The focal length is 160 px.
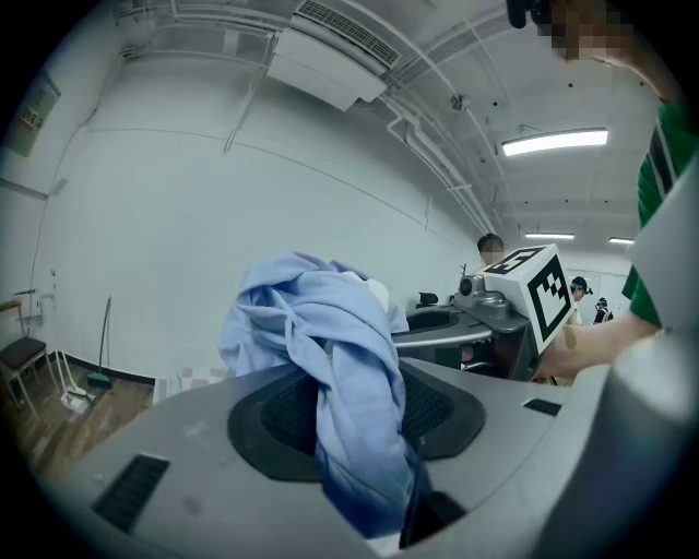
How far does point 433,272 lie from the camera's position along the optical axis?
2.617 meters

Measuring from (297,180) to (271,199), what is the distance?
0.967 feet

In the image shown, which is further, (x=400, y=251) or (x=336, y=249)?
(x=400, y=251)

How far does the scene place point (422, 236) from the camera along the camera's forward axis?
2.346 metres

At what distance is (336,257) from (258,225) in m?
0.765

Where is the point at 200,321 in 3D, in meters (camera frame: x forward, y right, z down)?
(0.992, -1.176, 0.334)

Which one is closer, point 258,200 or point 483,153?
point 258,200

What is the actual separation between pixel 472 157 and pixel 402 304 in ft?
9.515

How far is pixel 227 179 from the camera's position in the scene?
38.75 inches

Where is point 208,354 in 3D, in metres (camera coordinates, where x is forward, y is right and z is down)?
(1.028, -1.183, 0.624)

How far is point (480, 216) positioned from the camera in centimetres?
266.4

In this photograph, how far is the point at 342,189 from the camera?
1544mm

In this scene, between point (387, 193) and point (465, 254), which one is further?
point (465, 254)

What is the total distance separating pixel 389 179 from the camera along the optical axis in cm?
188.1

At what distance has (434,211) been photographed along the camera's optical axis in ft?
8.175

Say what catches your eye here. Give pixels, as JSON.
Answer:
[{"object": "blue cloth", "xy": [343, 382]}]

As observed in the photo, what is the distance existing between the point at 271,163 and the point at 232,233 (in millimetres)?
675

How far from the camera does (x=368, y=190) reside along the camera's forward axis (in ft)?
5.664
